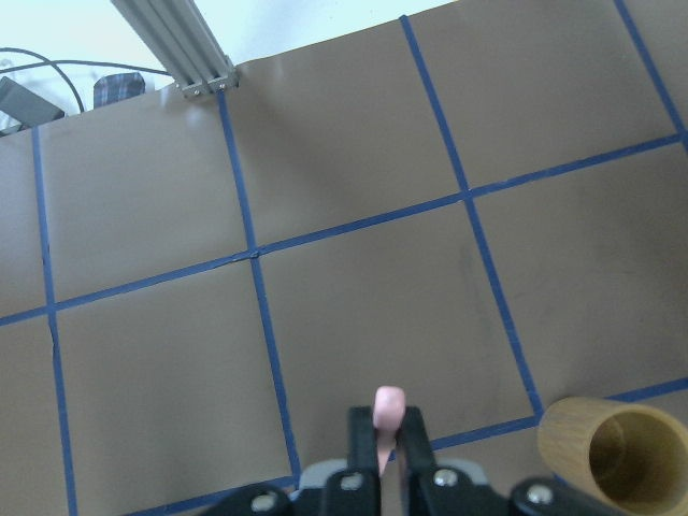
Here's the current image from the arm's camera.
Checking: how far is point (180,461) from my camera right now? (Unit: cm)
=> The camera is 51.3 centimetres from point (180,461).
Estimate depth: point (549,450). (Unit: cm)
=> Close to 43.8 centimetres.
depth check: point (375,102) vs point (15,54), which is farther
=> I'd go with point (15,54).
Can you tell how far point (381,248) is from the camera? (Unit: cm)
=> Estimated at 53.6 centimetres.
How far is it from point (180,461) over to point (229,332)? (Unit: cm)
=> It comes to 13.9 centimetres.
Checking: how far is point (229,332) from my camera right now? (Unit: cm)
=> Approximately 53.6 centimetres.
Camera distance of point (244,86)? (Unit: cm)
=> Close to 60.1 centimetres.
